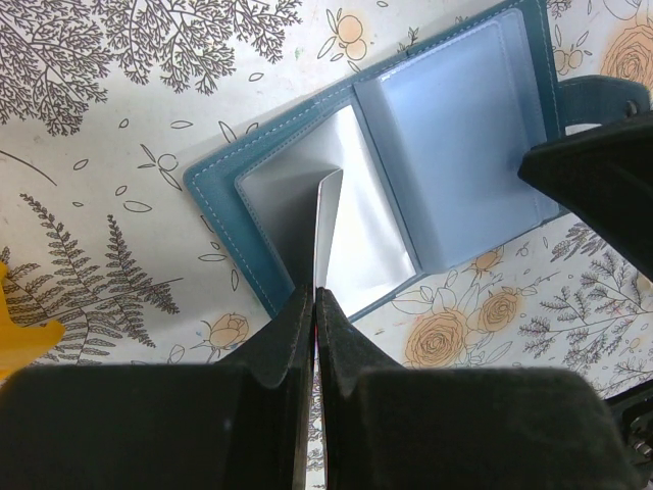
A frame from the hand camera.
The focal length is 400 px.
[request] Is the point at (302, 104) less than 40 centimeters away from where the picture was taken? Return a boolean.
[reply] true
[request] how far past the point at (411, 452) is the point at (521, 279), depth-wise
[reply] Relative to the point at (411, 452), the point at (521, 279) is further back by 19.8 centimeters.
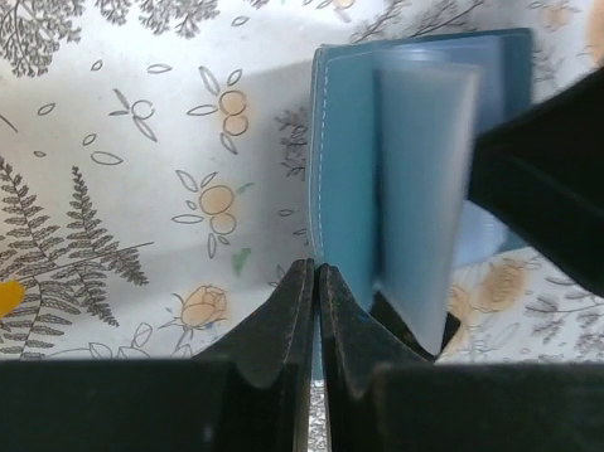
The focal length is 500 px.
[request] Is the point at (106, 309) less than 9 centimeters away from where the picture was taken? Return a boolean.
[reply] false
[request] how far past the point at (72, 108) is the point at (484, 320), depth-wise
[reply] Relative to the point at (72, 108), the point at (484, 320) is further back by 9.3 centimeters.
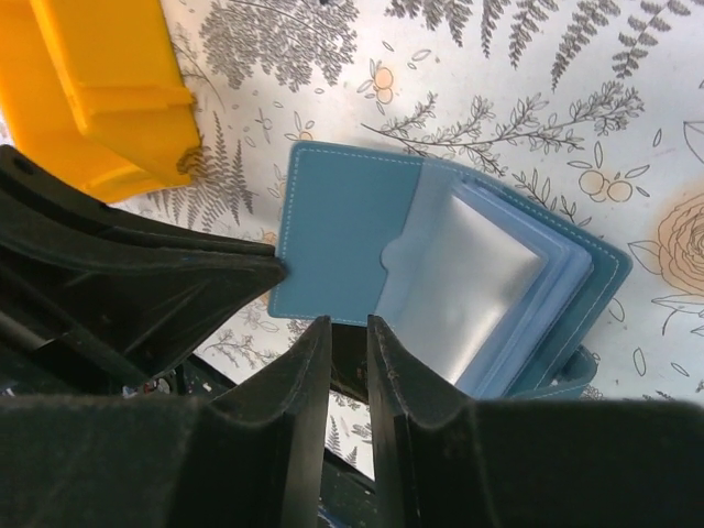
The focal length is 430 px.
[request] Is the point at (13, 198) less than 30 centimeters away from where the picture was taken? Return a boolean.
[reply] true
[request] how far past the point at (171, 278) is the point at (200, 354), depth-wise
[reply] Relative to the point at (171, 278), the point at (200, 354) is further back by 22.8 centimeters.
